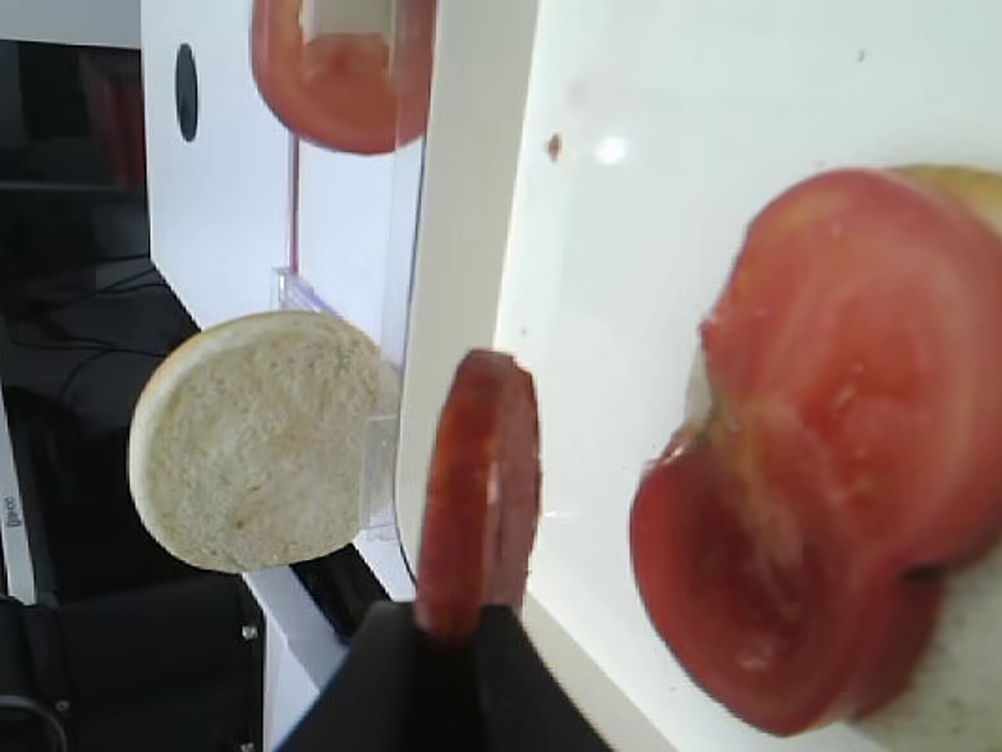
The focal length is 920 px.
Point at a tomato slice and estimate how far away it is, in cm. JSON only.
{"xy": [865, 455], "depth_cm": 13.0}
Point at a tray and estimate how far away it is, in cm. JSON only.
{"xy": [673, 111], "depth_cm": 19.0}
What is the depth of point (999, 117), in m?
0.131
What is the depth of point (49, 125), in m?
2.335
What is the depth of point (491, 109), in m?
0.238
